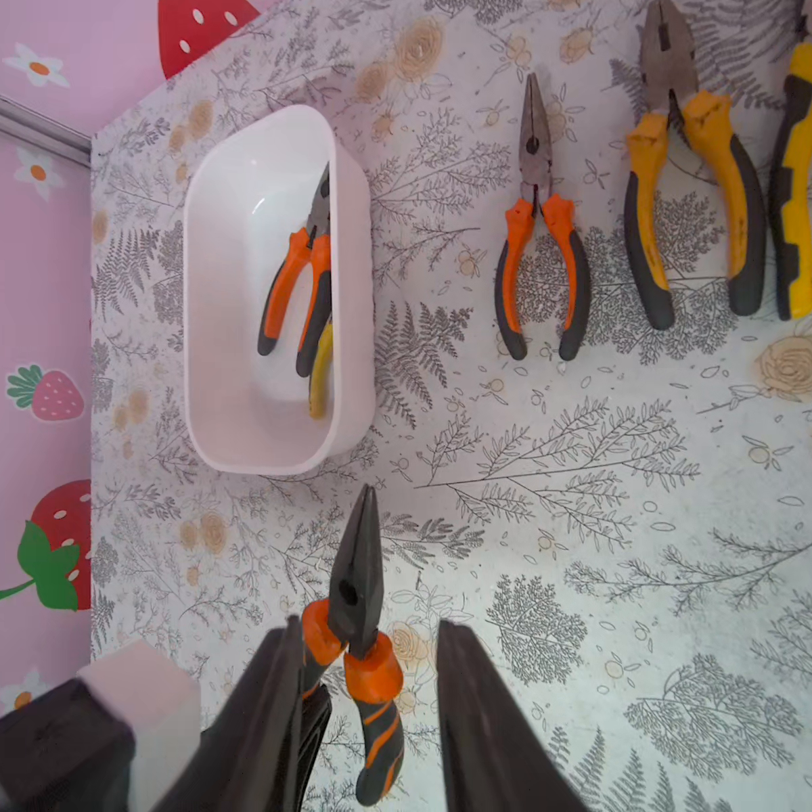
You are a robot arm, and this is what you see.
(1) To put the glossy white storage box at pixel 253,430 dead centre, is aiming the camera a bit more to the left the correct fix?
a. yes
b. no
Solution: a
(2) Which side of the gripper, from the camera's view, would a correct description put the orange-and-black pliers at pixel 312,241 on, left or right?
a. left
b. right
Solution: a
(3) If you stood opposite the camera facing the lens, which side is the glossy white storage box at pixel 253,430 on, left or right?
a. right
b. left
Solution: a
